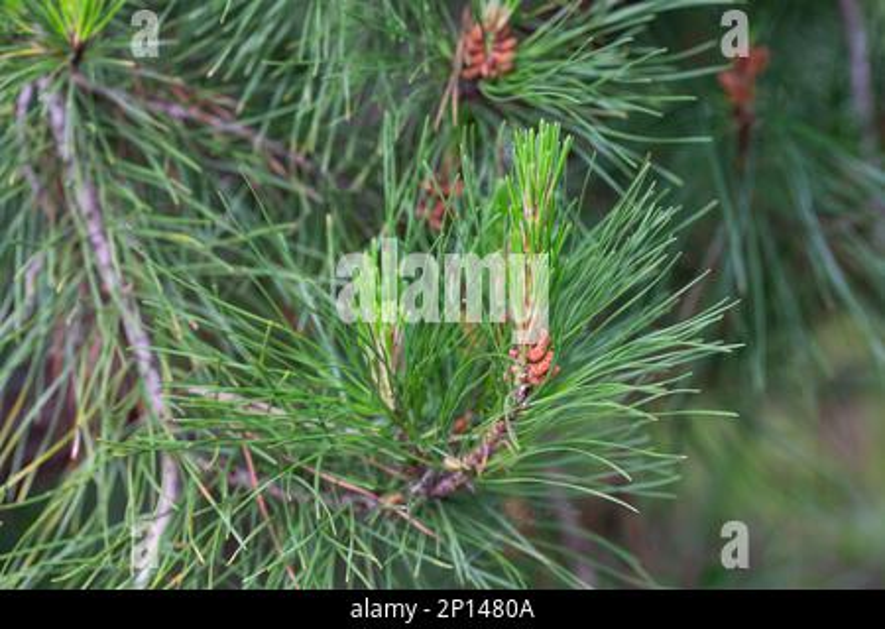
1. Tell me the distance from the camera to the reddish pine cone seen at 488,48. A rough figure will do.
98 centimeters
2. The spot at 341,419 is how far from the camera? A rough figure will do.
88 centimeters
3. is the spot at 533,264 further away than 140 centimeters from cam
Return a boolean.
false
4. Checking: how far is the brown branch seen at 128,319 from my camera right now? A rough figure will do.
97 centimeters
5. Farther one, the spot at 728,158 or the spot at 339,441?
the spot at 728,158
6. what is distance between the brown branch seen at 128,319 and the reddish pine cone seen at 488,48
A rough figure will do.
23 centimeters
